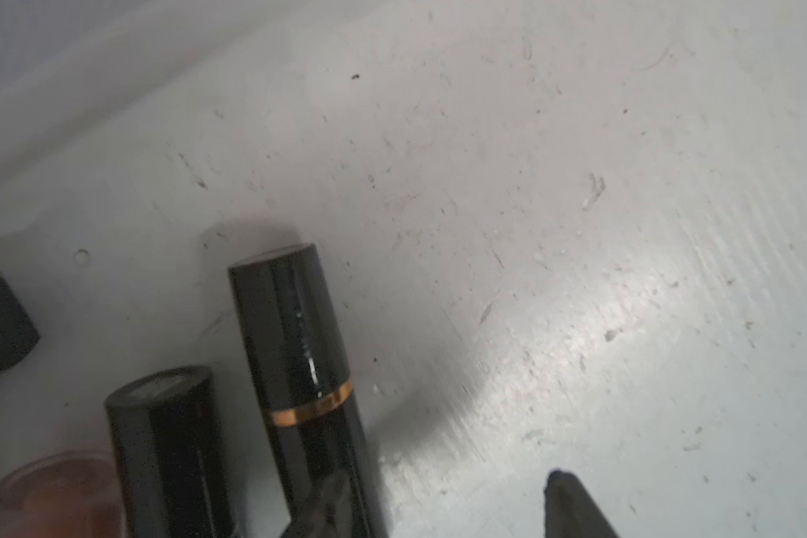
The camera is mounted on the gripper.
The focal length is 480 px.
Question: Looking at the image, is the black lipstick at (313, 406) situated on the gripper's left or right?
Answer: left

